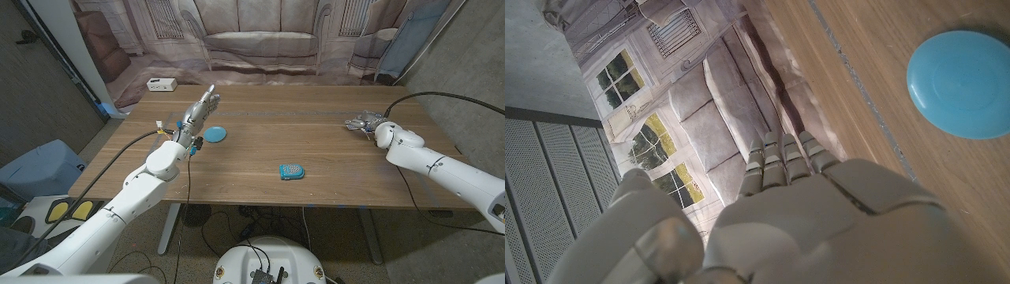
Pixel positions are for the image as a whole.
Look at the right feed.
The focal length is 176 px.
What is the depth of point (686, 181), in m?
0.66
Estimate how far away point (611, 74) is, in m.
0.75
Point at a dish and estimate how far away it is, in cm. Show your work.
Location: (961, 82)
Edge pixels: (958, 30), (958, 136)
Size in pixels = 136 - 30 = 106 px
True size ≈ 9.6 cm
Distance = focal length * true size / size in pixels = 176 * 9.6 / 106 = 15.9 cm
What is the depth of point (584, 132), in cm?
139.3
